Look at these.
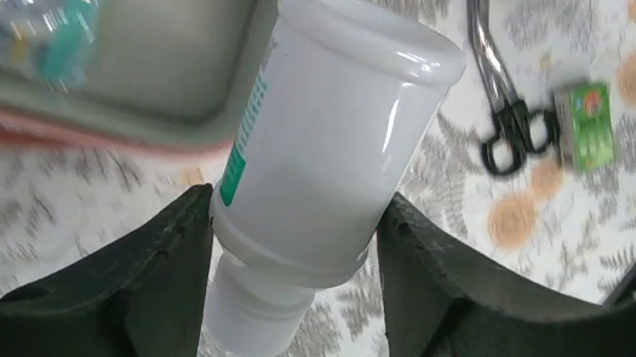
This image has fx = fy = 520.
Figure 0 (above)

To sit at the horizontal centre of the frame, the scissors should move left.
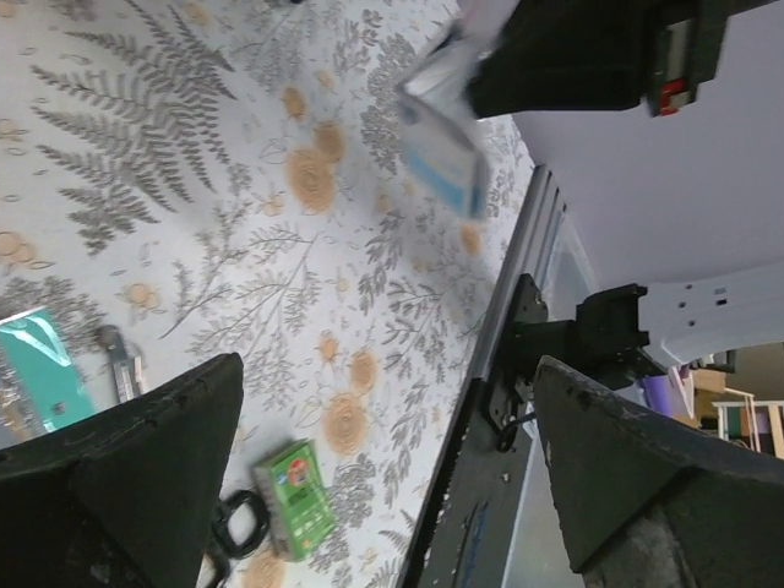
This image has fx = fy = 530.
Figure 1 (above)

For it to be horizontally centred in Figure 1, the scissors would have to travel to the right.
